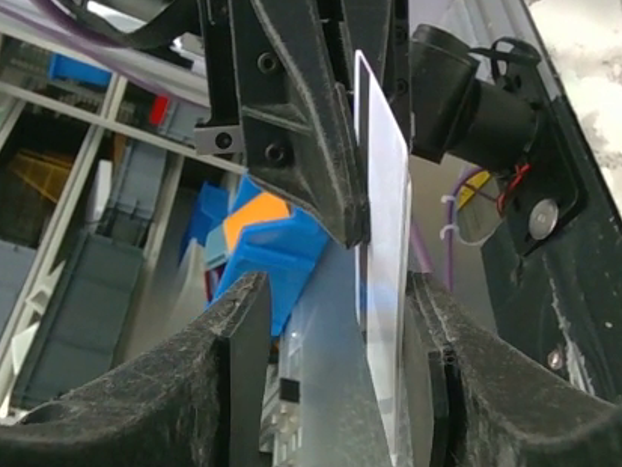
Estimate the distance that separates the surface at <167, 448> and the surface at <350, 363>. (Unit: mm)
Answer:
It comes to 658 mm.
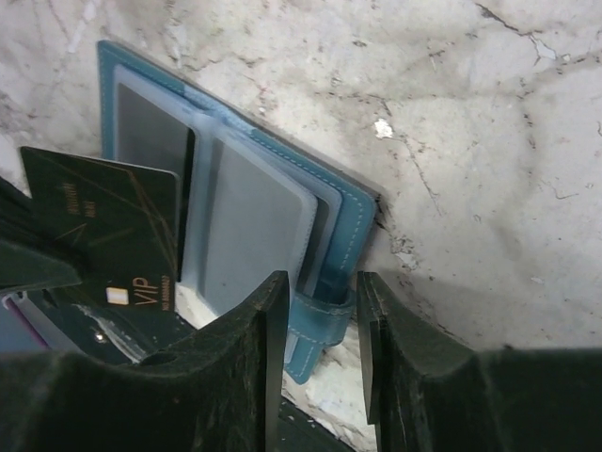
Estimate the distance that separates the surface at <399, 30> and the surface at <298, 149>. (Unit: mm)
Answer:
It comes to 56 mm.
